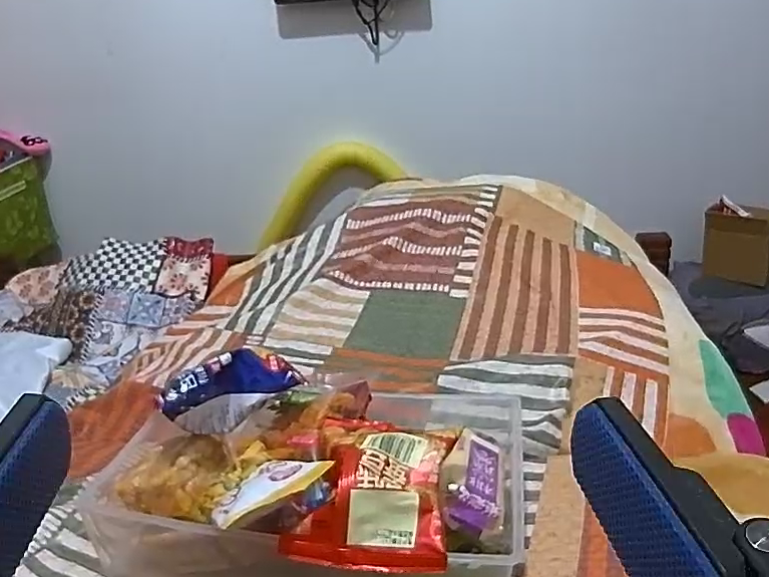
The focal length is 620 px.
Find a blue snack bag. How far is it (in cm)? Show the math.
Location: (215, 395)
Endpoints: (209, 359), (246, 416)
Size in the image = sqrt((246 - 209)^2 + (416 - 359)^2) = 68 px
Real size ≈ 4.4 cm
Depth = focal length * real size / size in the image = 620 * 4.4 / 68 = 40.1 cm
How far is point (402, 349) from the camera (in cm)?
61.2
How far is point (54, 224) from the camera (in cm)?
200.4
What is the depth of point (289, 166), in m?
1.784
